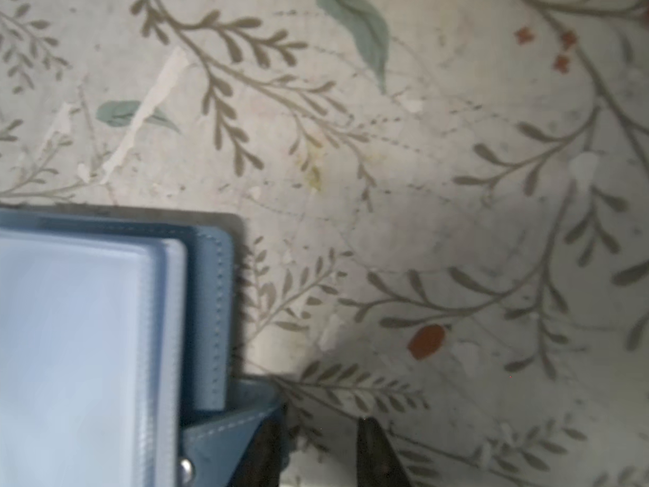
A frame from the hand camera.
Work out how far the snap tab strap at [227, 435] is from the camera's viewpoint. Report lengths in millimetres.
It's about 94 millimetres away.
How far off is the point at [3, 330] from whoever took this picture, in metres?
Maybe 0.098 metres.
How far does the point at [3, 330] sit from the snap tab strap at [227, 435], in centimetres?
About 6.8 centimetres.
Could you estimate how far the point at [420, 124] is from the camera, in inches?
3.5 inches or so.
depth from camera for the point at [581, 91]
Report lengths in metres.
0.083 metres from the camera.
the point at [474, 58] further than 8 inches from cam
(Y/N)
N
